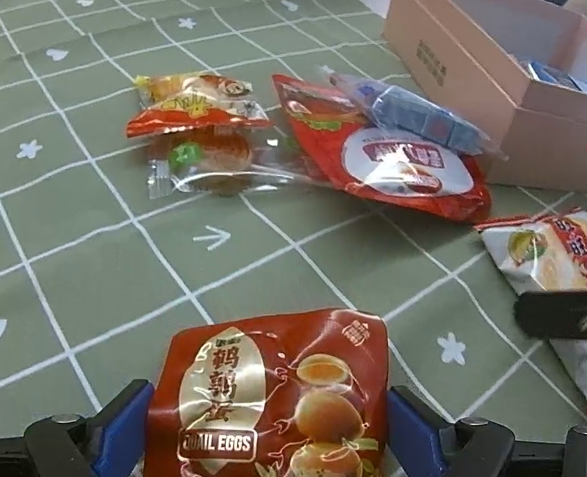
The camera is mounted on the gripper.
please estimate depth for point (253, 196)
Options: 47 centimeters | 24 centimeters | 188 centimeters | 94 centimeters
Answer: 24 centimeters
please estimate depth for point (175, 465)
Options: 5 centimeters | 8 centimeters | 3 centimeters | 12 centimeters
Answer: 12 centimeters
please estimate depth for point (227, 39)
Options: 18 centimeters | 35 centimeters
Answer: 35 centimeters
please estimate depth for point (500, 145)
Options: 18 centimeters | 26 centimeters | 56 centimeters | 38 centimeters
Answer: 26 centimeters
